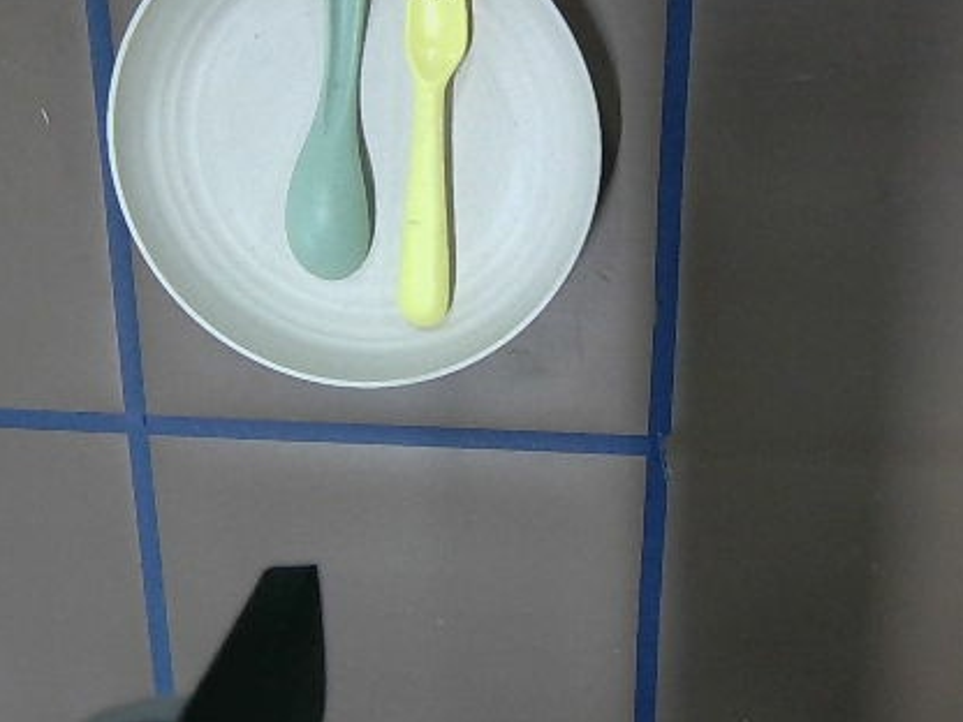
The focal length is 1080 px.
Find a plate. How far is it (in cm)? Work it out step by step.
Pixel: (216, 82)
Edges: (109, 138), (598, 138)
Size in pixels = 598 - 109 = 489 px
Actual size ≈ 20.1 cm
Distance from the camera = focal length * actual size / size in pixels = 1080 * 20.1 / 489 = 44.4 cm
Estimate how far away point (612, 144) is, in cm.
45.3
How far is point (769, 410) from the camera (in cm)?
47.8
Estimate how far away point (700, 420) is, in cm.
48.2
